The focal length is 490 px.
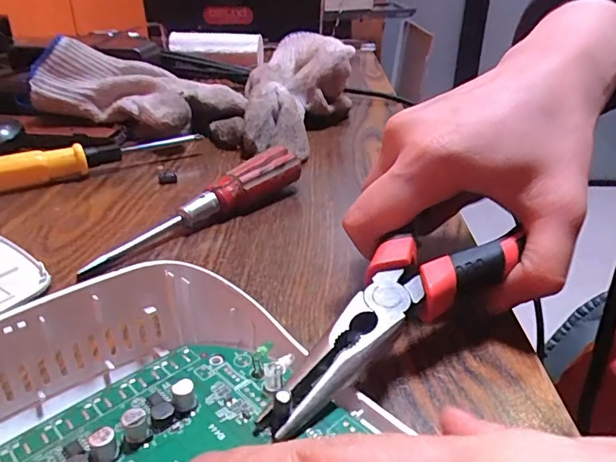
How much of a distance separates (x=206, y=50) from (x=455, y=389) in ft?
1.70

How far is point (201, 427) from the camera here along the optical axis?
13.7 centimetres

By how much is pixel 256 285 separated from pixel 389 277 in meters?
0.07

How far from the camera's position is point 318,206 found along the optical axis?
0.29 meters

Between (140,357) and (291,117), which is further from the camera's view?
(291,117)

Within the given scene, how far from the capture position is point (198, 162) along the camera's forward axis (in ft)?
1.15

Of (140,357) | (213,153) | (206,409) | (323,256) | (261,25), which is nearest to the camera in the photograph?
(206,409)

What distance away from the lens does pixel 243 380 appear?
152 mm

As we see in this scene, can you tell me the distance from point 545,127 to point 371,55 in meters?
0.60

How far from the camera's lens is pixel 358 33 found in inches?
45.55

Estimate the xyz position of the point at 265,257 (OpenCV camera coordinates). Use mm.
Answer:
(-20, 13, 241)

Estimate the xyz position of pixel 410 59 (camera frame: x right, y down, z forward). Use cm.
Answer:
(28.7, -47.9, 137.9)

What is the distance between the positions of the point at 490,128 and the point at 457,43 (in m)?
1.84

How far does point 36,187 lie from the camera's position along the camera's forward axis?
309 mm

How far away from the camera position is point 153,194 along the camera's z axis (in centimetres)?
30.0

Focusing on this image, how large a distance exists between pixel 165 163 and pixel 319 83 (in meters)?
0.14

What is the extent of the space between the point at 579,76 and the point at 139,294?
7.39 inches

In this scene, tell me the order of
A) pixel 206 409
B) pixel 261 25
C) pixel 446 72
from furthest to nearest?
pixel 446 72
pixel 261 25
pixel 206 409

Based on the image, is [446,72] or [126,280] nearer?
[126,280]

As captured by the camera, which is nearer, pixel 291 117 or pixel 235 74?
pixel 291 117

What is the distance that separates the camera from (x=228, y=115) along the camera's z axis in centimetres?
39.4

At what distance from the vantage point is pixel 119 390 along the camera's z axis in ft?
0.48

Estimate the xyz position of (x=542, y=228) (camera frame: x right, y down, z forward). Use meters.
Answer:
(0.086, -0.001, 0.182)
